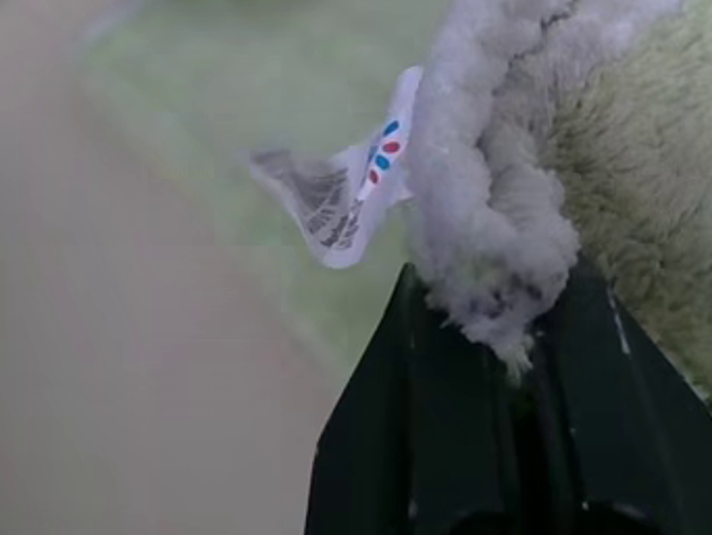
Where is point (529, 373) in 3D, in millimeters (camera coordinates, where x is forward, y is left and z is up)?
(69, -15, -9)

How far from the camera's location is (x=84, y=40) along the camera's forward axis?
0.27m

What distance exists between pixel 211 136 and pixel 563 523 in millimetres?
170

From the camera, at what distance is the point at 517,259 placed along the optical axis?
7.0 centimetres

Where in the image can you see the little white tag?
(342, 196)

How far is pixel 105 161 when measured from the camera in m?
0.23

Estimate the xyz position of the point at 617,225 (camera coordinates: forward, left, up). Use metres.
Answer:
(0.094, -0.031, 0.005)

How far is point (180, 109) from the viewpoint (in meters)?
0.23

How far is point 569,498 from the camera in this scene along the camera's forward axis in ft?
0.20

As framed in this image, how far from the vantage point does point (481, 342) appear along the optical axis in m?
0.07

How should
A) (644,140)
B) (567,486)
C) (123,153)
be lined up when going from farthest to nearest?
(123,153), (644,140), (567,486)

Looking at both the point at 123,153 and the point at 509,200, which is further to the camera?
the point at 123,153

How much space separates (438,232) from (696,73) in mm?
45

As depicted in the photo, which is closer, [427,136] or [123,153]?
[427,136]

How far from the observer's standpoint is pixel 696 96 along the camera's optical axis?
95 mm

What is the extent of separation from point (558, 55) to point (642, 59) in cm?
1.2

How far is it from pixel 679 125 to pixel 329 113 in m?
0.12

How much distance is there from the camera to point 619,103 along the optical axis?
96mm
